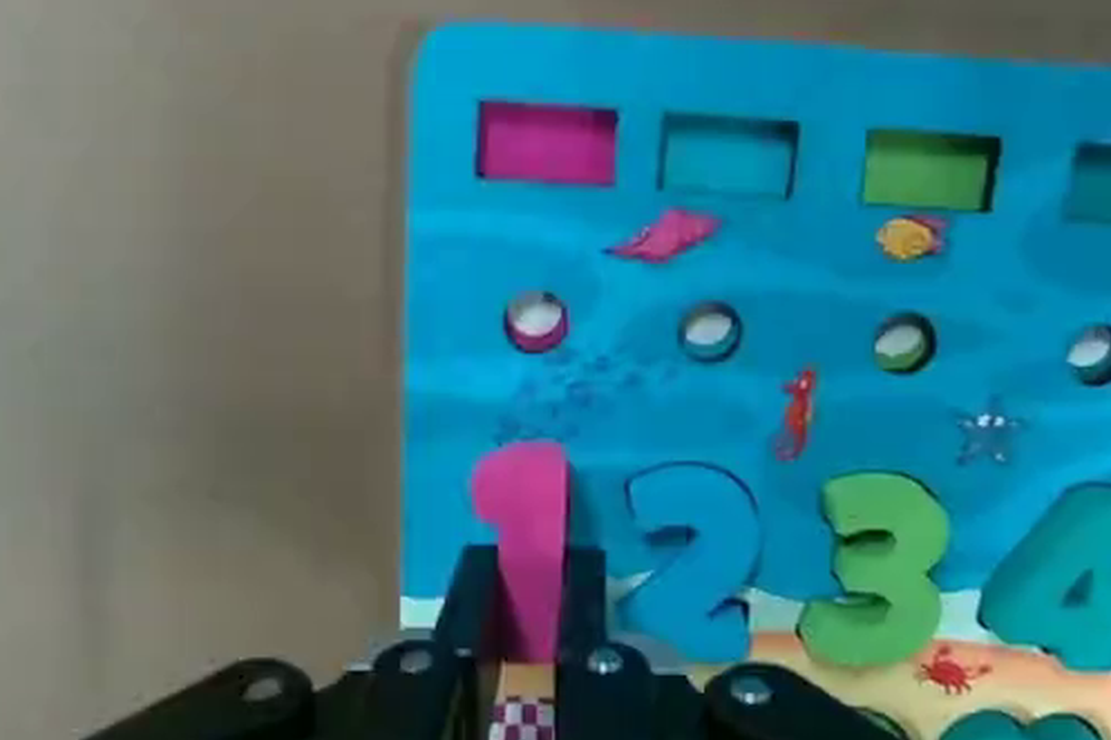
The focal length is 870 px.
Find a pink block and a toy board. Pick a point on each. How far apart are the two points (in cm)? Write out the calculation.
Pink block: pixel (521, 479), depth ~ 16.2 cm
Toy board: pixel (895, 354), depth ~ 16.4 cm
Offset in the image plane ~ 7.4 cm
Depth offset = 16.4 - 16.2 = 0.2 cm
Distance = sqrt(offset in the image plane**2 + depth offset**2) = sqrt(7.4**2 + 0.2**2) = 7.4 cm
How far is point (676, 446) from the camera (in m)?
0.164
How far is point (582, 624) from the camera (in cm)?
12.0
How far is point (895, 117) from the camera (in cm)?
15.3
